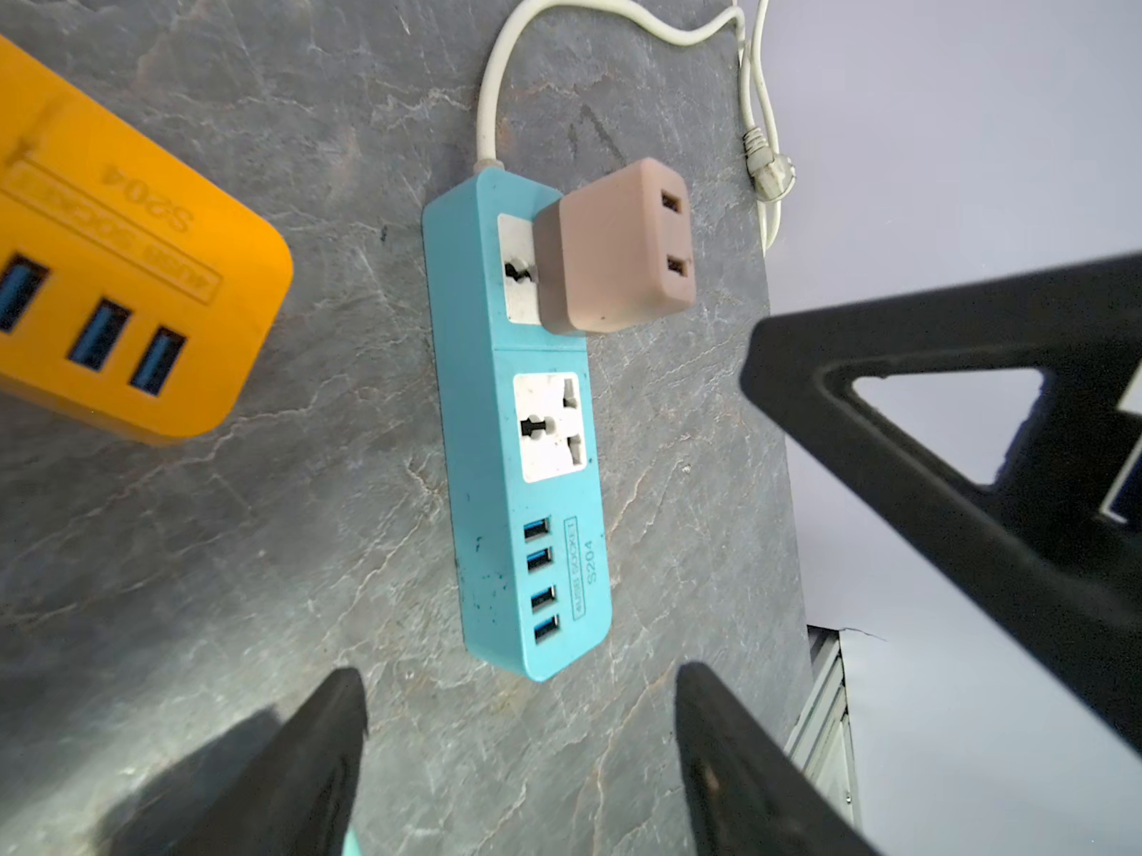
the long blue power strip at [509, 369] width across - 55 millimetres
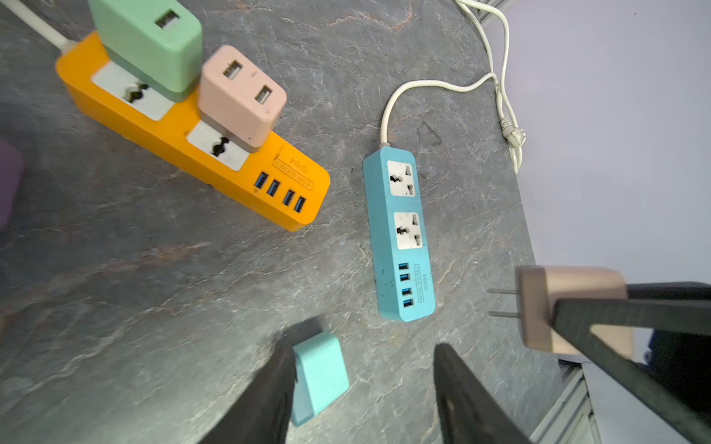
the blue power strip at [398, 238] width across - 56 millimetres
